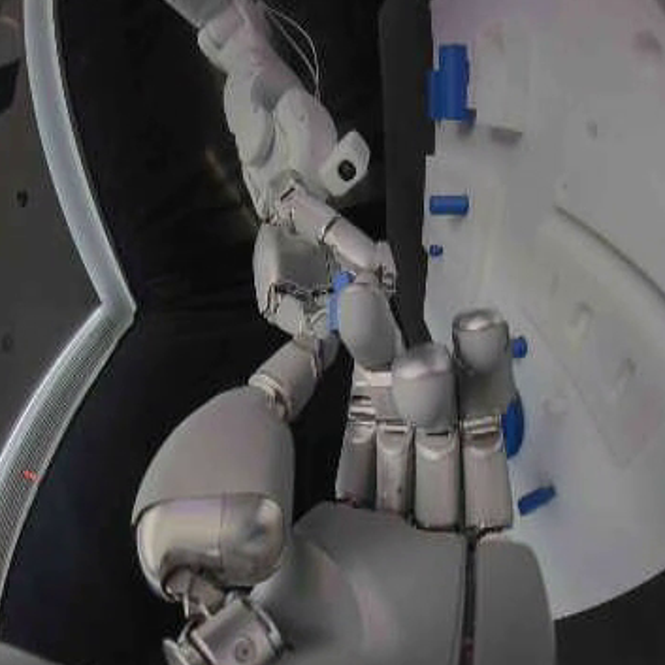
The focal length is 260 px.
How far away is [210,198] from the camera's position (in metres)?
1.062

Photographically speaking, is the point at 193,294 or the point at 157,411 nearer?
the point at 157,411

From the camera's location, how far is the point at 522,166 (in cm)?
13.9

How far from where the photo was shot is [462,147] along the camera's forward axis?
8.70 inches

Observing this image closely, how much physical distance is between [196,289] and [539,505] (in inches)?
64.42

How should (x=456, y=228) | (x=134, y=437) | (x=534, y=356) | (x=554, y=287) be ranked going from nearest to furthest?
1. (x=554, y=287)
2. (x=534, y=356)
3. (x=456, y=228)
4. (x=134, y=437)

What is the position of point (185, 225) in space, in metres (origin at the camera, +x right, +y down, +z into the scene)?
(-0.753, -0.457, 1.145)

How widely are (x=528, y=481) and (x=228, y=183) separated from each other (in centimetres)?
123.7

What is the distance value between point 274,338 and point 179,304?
0.823 meters

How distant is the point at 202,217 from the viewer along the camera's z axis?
1.120 meters

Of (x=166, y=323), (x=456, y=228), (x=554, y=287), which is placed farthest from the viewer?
(x=166, y=323)

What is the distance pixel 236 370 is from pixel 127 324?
1.119 m

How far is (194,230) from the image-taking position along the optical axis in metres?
1.164

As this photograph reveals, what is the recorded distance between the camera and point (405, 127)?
412 mm

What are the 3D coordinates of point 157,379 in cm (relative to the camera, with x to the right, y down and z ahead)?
(-82.2, 16.3, 100.9)

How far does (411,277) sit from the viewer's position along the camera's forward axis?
521 mm

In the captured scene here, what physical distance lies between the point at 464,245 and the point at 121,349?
5.724 feet

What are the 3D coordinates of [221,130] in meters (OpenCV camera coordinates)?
(-0.450, -0.674, 0.873)

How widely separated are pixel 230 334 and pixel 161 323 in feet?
1.957

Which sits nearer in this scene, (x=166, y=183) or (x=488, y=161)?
(x=488, y=161)

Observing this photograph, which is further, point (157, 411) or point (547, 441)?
point (157, 411)

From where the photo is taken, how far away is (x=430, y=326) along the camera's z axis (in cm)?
40.8

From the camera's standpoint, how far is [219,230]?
1.164 metres
